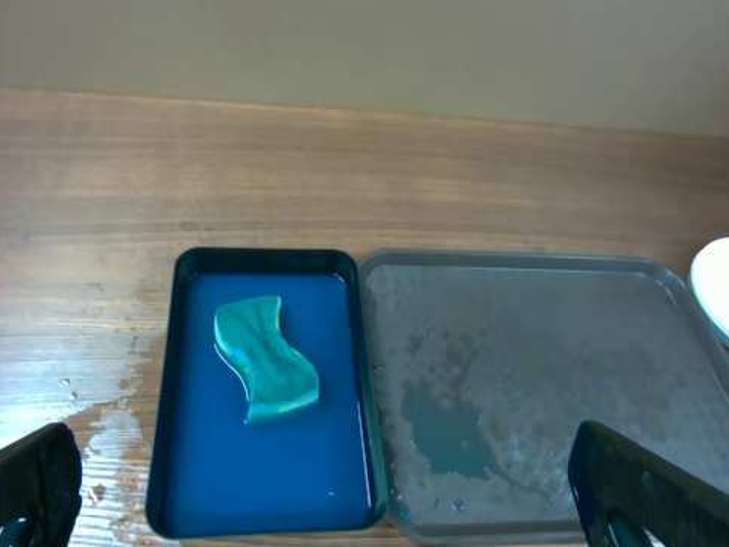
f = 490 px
**Question:** What's the lateral misalignment of the green sponge relative to the jaws? Use cm. Number only. Use signs: + is left.
**Answer:** 4.5

**Question:** How far must you still advance to be level with the green sponge? Use cm. Number only.
**Answer:** 29.4

